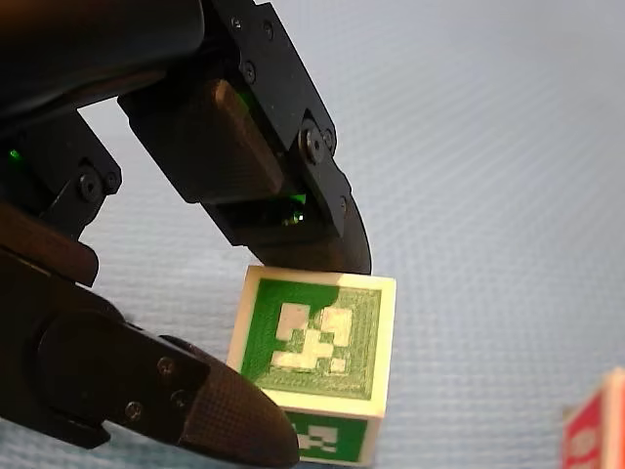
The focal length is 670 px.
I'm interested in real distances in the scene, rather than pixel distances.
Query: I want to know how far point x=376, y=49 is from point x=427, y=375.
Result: 0.166 m
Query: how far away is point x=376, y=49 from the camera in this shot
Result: 0.283 m
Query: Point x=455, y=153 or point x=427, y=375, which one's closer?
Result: point x=427, y=375
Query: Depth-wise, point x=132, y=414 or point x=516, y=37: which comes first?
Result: point x=132, y=414
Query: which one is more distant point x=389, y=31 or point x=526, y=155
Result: point x=389, y=31
